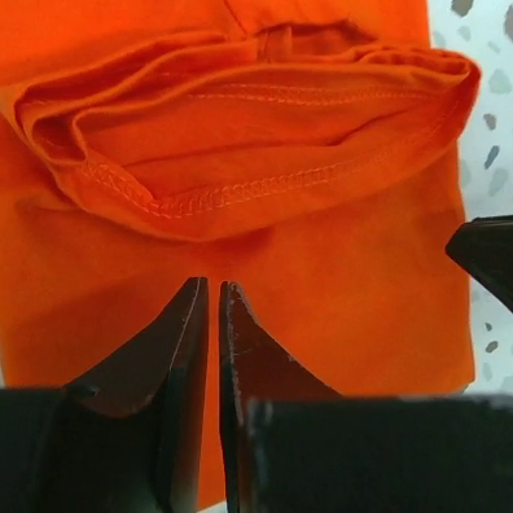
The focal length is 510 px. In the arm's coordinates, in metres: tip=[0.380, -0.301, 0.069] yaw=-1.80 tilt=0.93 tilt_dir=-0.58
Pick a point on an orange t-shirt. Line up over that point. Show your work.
Orange t-shirt: at (214, 92)
Spot straight below the gripper: (178, 276)
Error right in the image ~ 0.011 m
Error up in the image ~ 0.065 m
Image right, in the arm's axes = (cos(yaw), sin(yaw)) = (cos(-1.80), sin(-1.80)) = (-0.227, -0.974)
Image up, in the arm's axes = (-sin(yaw), cos(yaw)) = (0.974, -0.227)
Move = error right * image right + error up * image up = 0.011 * (-0.227, -0.974) + 0.065 * (0.974, -0.227) = (0.061, -0.025) m
New position = tip + move = (0.380, -0.301) + (0.061, -0.025) = (0.441, -0.326) m
Length of the move = sqrt(0.061**2 + (-0.025)**2) = 0.066 m
Lined up to begin with (within 0.02 m)? 0.066 >= 0.02, so no
